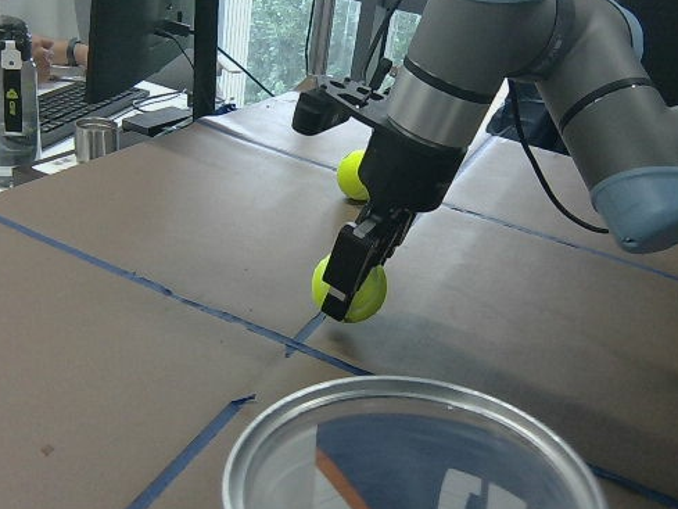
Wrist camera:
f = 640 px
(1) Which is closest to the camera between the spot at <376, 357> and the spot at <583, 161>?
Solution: spot at <583, 161>
